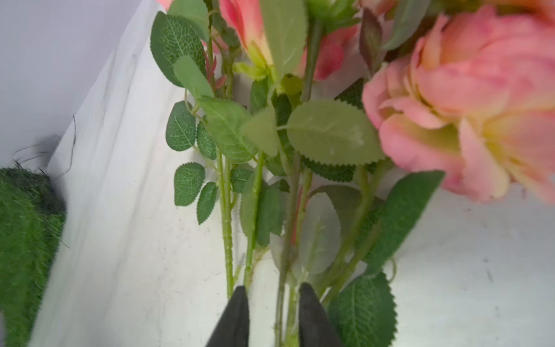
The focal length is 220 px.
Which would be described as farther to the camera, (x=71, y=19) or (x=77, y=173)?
(x=77, y=173)

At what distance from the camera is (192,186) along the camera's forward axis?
19.4 centimetres

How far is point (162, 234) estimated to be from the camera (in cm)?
23.2

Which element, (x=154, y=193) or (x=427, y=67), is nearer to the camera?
(x=427, y=67)

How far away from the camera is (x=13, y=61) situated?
0.301m

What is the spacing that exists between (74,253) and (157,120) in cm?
27.8

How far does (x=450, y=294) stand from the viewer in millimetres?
111

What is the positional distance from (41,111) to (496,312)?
601 mm

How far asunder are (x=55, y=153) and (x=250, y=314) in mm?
496

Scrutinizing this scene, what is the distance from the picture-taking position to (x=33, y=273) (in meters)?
0.383

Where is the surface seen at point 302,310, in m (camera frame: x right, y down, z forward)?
(0.009, 0.045, 0.081)

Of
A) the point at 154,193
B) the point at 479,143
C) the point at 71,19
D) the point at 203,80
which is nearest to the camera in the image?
the point at 479,143

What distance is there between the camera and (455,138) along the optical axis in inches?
2.56

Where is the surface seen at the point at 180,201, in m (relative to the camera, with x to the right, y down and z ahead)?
(-0.087, 0.023, 0.198)

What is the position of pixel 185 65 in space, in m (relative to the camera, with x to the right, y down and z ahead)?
(-0.060, -0.065, 0.142)

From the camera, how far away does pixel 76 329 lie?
1.082ft

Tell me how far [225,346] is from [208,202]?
130 mm

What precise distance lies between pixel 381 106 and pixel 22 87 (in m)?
0.513

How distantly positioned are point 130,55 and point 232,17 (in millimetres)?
261

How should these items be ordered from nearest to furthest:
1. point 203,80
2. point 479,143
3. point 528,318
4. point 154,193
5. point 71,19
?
point 479,143 < point 528,318 < point 203,80 < point 154,193 < point 71,19

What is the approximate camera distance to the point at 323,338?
67 millimetres

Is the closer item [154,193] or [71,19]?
[154,193]

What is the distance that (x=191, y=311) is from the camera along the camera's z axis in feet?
0.671
